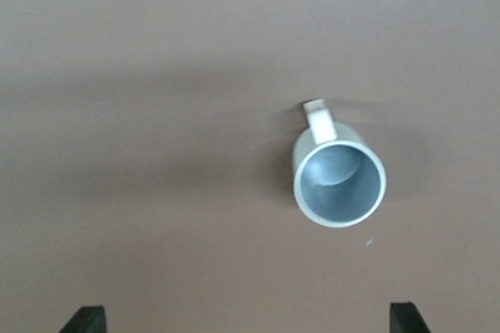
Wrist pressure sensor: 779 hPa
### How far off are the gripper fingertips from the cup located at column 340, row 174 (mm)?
Approx. 352 mm.

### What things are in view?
A mug and two dark gripper tips

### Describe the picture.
A pale mug with a bluish-grey inside sits on a plain brownish surface, with dark gripper tips at the bottom edge.

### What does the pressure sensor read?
779 hPa

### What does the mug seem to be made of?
It looks like metal or a smooth ceramic, but the blur makes it hard to tell.

